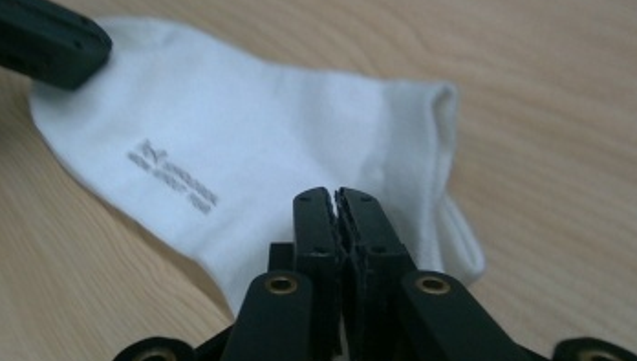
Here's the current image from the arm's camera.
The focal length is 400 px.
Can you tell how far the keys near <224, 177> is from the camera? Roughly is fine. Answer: I can't tell, because I don't see any keys.
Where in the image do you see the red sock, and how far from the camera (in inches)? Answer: No red sock in view, so I can't say.
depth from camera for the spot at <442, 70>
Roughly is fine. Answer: It's roughly 6 in from the lens.
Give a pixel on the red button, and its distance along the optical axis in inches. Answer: I'd need a view that shows the red button, and this one doesn't.
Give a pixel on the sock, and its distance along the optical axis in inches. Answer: <260, 131>, 5 in
